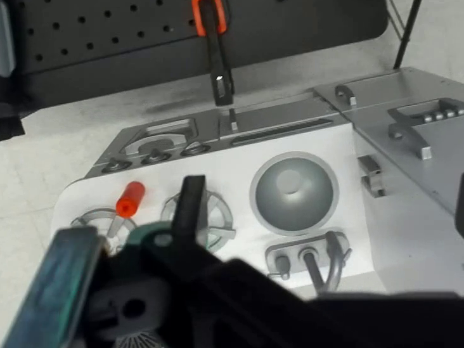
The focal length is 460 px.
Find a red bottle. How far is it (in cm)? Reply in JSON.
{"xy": [130, 198], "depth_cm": 76.2}
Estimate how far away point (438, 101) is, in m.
0.822
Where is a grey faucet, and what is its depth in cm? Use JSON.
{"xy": [312, 268], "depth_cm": 84.9}
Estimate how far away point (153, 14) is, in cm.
44.7
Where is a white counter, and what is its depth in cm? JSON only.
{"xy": [229, 170], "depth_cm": 84.0}
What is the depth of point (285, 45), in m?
0.466
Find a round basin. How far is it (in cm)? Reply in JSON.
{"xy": [295, 208], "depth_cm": 87.4}
